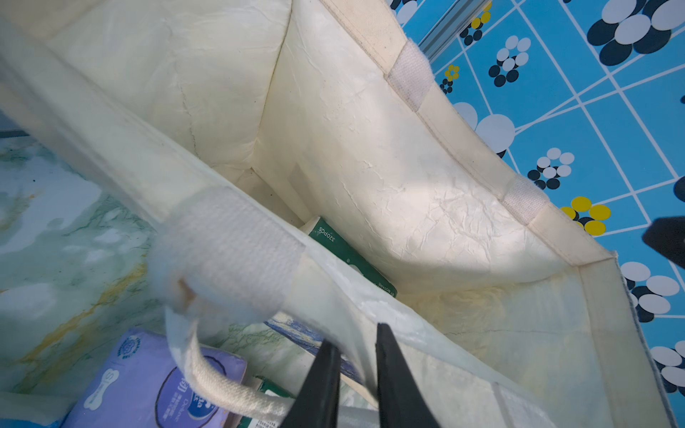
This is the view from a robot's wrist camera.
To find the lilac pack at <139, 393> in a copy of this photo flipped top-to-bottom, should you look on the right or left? left
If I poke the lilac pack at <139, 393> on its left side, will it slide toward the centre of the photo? yes
